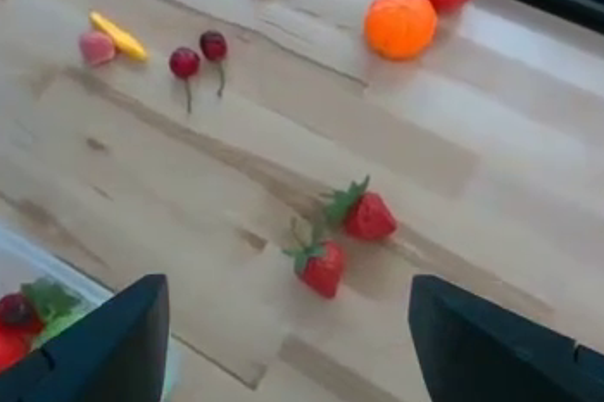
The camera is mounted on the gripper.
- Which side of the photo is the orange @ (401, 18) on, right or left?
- right
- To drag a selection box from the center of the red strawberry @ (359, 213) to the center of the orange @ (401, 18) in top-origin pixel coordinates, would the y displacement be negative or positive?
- negative
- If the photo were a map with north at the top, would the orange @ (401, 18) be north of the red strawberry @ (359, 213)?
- yes
